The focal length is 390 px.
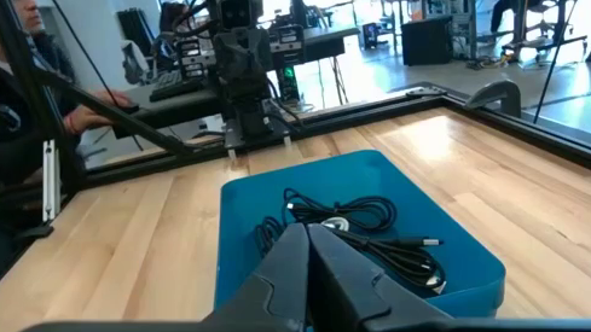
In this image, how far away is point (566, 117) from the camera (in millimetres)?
2876

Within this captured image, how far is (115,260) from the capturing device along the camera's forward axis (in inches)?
18.34

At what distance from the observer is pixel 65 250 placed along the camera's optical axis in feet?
1.68

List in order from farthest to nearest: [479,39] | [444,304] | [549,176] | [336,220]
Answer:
[479,39]
[549,176]
[336,220]
[444,304]

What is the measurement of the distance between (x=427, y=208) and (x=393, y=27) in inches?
185.66

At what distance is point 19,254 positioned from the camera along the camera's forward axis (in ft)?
1.74

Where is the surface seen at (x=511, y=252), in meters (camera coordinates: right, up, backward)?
(0.193, -0.078, -0.358)

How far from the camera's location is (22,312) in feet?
1.30

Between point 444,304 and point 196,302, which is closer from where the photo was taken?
point 444,304

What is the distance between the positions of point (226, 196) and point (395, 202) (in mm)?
185

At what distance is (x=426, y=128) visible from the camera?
2.254 feet

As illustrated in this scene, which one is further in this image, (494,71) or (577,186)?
(494,71)

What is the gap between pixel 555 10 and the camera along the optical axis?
4.32 m

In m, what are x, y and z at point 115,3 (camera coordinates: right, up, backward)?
(-2.157, 1.955, -4.561)

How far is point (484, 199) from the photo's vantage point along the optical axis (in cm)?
44.5

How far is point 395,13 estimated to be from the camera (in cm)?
470.3

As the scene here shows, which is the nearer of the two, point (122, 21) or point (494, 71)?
point (494, 71)

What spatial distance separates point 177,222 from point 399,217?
298 millimetres

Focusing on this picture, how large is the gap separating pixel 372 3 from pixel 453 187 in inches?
181.54

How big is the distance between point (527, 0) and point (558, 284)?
4860mm

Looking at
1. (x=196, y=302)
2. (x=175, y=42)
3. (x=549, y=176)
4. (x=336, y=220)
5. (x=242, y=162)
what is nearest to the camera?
(x=196, y=302)

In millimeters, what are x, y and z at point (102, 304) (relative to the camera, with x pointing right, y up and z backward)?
(-198, -142, -384)

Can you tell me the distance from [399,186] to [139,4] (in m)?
5.11
